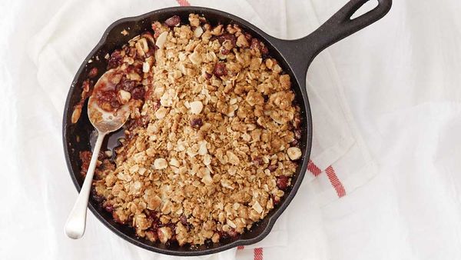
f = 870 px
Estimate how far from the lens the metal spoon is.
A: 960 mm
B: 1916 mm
A: 960 mm

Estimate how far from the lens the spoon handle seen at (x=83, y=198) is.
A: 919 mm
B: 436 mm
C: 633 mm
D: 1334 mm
A: 919 mm

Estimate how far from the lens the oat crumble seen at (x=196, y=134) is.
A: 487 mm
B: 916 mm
B: 916 mm

